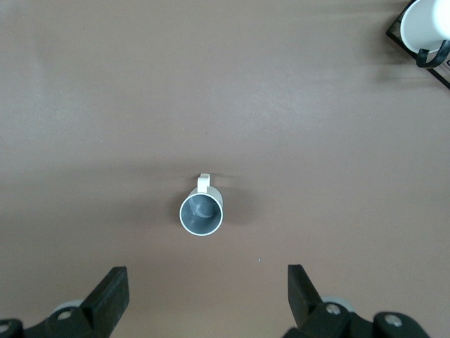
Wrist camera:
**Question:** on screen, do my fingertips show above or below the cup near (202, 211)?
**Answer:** Below

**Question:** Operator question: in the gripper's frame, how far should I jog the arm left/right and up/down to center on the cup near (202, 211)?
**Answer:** 3.7 cm left / 8.1 cm down

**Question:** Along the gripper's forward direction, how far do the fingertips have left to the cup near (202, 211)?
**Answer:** Approx. 42.9 cm

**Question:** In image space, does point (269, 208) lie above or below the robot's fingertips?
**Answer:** Above

